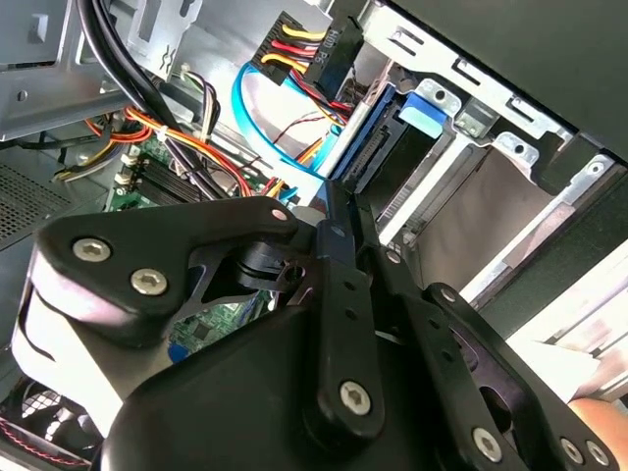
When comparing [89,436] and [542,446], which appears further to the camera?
[89,436]

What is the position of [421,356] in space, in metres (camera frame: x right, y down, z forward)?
(0.023, 0.026, 0.083)

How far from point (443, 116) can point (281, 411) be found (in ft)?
0.396

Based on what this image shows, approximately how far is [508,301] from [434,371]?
95 mm

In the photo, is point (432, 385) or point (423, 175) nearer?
point (432, 385)

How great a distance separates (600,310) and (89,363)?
0.403 meters

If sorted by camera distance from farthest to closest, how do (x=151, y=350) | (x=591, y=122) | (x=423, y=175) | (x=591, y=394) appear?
(x=591, y=394) > (x=423, y=175) > (x=591, y=122) > (x=151, y=350)

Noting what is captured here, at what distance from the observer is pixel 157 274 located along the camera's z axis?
7.4cm

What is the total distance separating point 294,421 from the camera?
0.064 metres

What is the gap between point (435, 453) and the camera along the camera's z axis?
6.8 centimetres

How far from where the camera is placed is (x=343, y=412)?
0.201 ft

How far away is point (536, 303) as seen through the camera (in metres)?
0.153

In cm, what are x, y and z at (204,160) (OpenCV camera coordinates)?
(-7.5, -5.0, 26.8)

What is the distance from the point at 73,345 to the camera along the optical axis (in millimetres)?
69

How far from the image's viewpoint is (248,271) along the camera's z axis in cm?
11.3

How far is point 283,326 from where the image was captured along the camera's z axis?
0.269 feet

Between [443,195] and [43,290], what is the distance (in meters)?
0.291

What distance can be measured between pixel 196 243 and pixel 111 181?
325mm

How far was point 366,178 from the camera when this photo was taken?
6.52 inches

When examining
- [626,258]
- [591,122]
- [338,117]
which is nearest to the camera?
[591,122]

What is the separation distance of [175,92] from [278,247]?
0.253 m

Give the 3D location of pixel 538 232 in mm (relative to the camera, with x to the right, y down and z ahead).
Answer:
(85, 0, 146)

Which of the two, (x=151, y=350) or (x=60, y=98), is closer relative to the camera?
(x=151, y=350)
